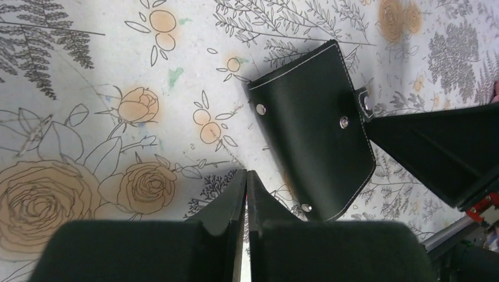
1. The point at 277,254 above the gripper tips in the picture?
no
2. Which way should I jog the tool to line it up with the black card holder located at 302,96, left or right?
right
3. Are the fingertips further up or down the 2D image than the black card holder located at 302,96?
down
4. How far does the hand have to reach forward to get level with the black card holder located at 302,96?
37 millimetres
